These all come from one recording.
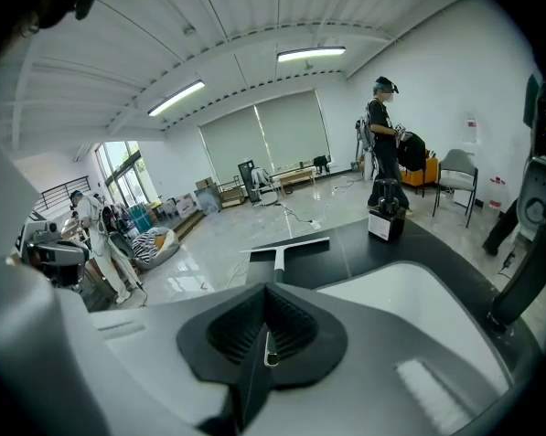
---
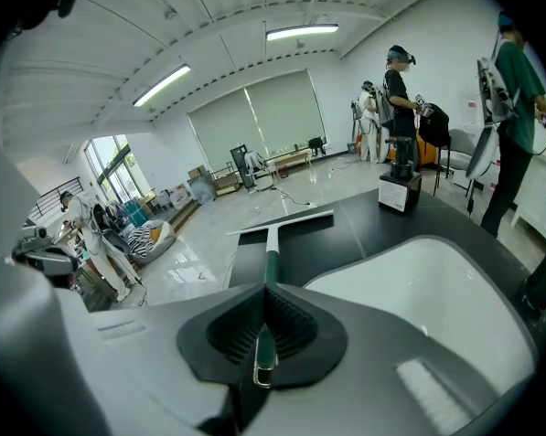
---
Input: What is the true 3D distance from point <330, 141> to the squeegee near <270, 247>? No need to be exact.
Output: 15 ft.
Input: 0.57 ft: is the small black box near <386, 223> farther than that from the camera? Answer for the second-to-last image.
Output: Yes.
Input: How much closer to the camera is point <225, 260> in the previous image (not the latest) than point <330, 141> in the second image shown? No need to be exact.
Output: 6 ft.
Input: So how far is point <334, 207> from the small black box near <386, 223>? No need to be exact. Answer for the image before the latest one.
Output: 7 ft.
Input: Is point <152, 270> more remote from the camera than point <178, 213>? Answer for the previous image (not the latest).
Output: No.
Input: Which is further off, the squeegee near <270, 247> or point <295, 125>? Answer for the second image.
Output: Point <295, 125>.
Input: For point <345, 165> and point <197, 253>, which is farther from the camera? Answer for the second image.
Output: Point <345, 165>.
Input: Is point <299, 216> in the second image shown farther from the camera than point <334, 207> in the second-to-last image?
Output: No.
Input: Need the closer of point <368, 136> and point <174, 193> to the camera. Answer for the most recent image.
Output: Point <368, 136>.
